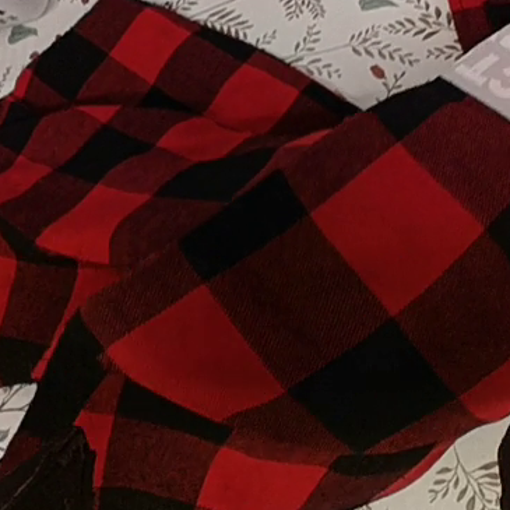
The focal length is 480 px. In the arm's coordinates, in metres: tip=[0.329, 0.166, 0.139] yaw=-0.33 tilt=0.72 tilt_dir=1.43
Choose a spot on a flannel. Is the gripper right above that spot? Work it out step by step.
Flannel: at (277, 289)
Going straight down, the gripper lands at: (320, 420)
Error right in the picture: about -0.009 m
Error up in the picture: about 0.039 m
Picture right, in the arm's axes = (cos(yaw), sin(yaw)) = (cos(-0.33), sin(-0.33)) = (0.946, -0.324)
Picture up, in the arm's axes = (-sin(yaw), cos(yaw)) = (0.324, 0.946)
Move = error right * picture right + error up * picture up = -0.009 * (0.946, -0.324) + 0.039 * (0.324, 0.946) = (0.004, 0.040) m
New position = tip + move = (0.329, 0.166) + (0.004, 0.040) = (0.333, 0.206) m
Distance to move = sqrt(0.004^2 + 0.040^2) = 0.040 m
Lined up (within 0.02 m)? 0.040 >= 0.02, so no
